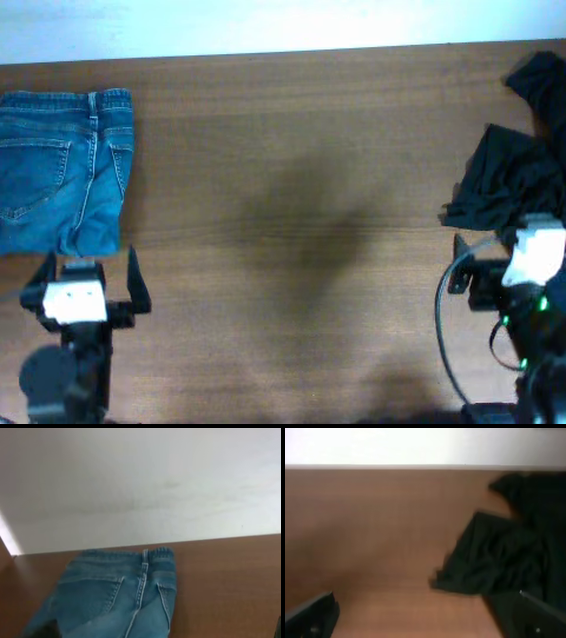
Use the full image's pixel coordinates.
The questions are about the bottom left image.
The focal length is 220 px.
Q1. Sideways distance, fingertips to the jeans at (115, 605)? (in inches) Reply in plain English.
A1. Roughly 3.8 in left for the jeans at (115, 605).

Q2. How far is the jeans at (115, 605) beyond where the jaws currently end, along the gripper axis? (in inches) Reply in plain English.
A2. Roughly 9.2 in.

